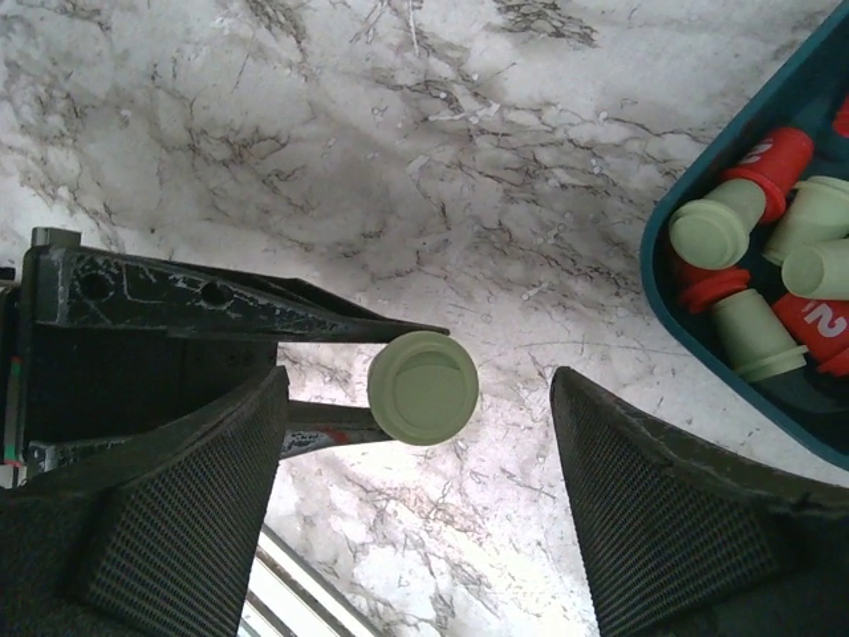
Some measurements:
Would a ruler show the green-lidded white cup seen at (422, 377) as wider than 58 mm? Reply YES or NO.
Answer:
NO
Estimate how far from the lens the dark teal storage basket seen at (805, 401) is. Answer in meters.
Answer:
0.271 m
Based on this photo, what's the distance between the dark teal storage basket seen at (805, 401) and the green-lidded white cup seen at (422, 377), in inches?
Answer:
9.0 in
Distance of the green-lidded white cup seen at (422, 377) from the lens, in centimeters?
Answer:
16.2 cm
